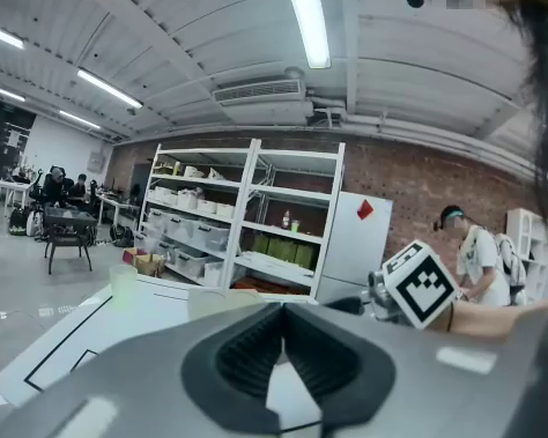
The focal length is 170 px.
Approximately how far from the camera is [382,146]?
2088 millimetres

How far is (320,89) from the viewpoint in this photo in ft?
6.46

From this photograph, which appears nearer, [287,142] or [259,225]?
[259,225]

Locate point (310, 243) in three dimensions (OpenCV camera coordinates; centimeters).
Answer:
(42.4, 28.5, 200.1)

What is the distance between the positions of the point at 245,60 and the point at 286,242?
7.554 feet

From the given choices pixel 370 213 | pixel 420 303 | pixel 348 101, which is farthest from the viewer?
pixel 348 101

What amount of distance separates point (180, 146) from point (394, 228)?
13.665 ft

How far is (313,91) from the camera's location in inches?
79.40

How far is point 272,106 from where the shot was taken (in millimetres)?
2093

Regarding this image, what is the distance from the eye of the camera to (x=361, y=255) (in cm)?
153.2

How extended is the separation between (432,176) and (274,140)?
237.4cm

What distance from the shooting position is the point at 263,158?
7.090ft

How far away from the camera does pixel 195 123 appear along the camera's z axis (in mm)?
3453

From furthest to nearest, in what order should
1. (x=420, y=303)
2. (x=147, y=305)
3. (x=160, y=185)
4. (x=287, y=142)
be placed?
(x=160, y=185) > (x=287, y=142) > (x=147, y=305) > (x=420, y=303)

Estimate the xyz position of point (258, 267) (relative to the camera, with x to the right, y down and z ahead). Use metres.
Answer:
(-0.167, 0.522, 1.832)

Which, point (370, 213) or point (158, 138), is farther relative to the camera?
point (158, 138)

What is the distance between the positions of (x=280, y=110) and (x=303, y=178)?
39.35 inches

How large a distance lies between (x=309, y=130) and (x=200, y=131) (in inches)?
86.92

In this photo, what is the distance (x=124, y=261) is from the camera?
2169 millimetres

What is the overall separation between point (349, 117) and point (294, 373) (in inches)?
94.86

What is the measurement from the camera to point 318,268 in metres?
1.61

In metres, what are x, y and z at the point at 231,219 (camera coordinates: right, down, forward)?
(-0.489, 0.000, 1.996)

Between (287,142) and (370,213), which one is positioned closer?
(370,213)
